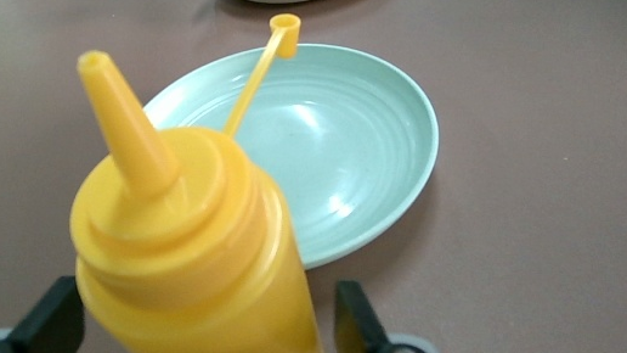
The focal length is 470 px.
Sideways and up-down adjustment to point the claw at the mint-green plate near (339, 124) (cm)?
right by 8 cm, then up by 4 cm
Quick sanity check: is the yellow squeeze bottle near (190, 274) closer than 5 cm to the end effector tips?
no
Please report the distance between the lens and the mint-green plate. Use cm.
31 cm
